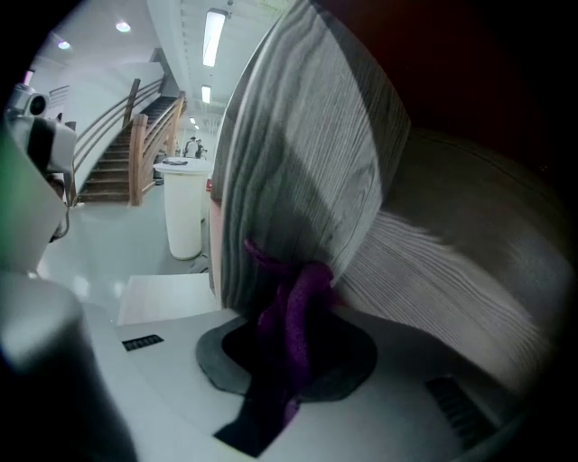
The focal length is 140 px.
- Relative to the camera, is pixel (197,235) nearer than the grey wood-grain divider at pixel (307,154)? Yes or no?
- No
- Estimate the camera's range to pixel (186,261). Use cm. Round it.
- Approximately 97 cm
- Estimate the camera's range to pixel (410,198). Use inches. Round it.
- Approximately 4 in
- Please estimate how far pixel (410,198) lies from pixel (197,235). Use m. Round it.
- Approximately 1.25 m
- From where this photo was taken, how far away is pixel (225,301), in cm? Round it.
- Approximately 10 cm
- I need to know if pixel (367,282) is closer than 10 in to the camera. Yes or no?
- Yes
